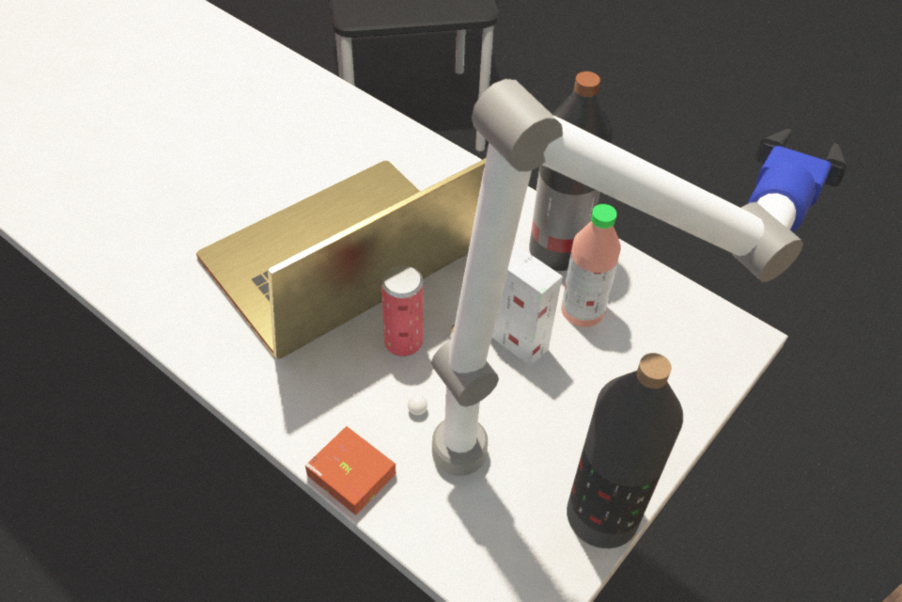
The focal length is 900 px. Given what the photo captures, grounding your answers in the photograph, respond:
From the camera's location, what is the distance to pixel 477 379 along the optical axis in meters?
0.96

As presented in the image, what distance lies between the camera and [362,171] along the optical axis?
1.43m

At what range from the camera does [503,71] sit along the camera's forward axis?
9.710 ft

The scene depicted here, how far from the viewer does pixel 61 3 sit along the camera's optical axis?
171.8 centimetres

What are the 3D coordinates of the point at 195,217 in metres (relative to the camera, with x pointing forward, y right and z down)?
(1.371, -0.390, -0.127)

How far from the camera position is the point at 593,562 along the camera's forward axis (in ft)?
3.42

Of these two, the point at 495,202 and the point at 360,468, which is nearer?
the point at 495,202

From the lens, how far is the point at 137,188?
1.41 meters

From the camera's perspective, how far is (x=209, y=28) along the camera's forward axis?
1679 mm

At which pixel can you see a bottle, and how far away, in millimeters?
(625, 453), 886 millimeters

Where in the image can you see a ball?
[417,404]

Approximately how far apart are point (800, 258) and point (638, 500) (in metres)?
1.72

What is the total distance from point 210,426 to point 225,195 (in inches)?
33.32

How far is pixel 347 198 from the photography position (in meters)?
1.39

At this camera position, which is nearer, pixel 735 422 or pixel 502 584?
pixel 502 584

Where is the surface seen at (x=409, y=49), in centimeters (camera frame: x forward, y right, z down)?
(302.3, -14.1, -84.7)

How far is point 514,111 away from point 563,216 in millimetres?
530

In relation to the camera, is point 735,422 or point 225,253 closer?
point 225,253

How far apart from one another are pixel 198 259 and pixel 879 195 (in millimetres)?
2118
